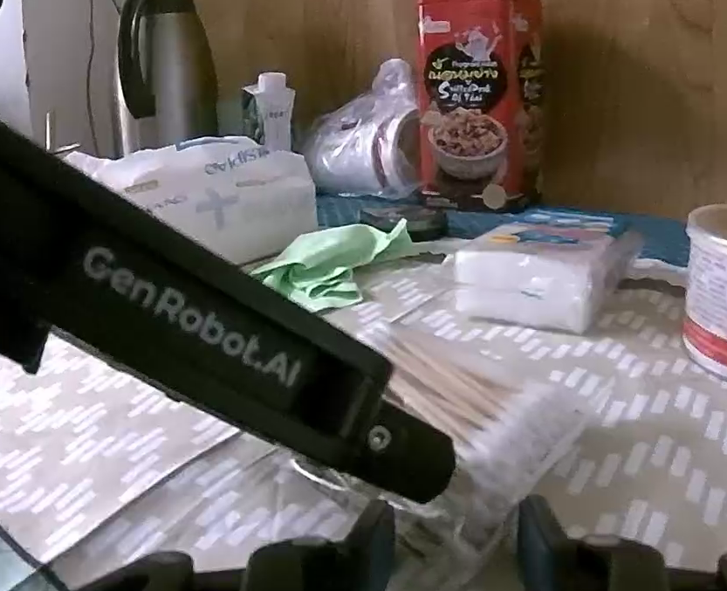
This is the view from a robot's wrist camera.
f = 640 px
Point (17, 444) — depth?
22.2cm

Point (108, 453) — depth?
21.0cm

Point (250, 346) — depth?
10.5cm

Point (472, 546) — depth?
14.4cm

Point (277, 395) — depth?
10.7cm

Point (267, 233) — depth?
41.1cm

